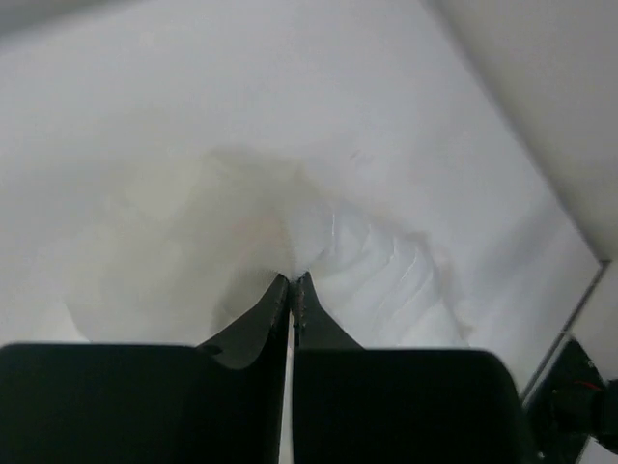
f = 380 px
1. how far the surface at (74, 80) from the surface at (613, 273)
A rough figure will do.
~839 millimeters.
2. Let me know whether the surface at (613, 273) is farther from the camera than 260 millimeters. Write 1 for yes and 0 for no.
1
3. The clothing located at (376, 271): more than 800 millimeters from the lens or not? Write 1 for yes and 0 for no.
0
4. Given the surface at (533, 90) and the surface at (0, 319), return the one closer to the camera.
The surface at (0, 319).
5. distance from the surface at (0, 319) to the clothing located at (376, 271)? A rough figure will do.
~373 millimeters.
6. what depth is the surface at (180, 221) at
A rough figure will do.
~384 millimeters.
